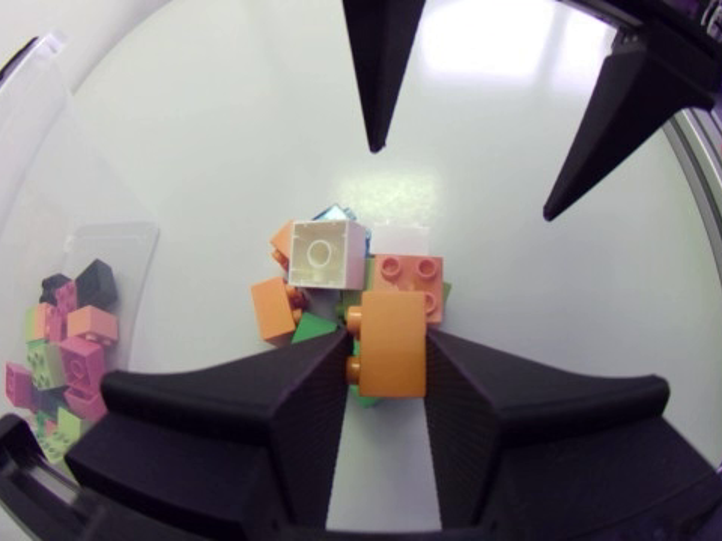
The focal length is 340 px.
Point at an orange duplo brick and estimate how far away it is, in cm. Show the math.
Pixel: (387, 368)
Edge pixels: (385, 292), (385, 397)
Span in the image = 397 - 292 = 105 px
Actual span ≈ 3.2 cm
Distance = focal length × actual span / span in the image = 340 × 3.2 / 105 = 10.4 cm
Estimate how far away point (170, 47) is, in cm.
37.8
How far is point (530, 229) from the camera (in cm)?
21.5
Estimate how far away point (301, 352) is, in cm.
7.4
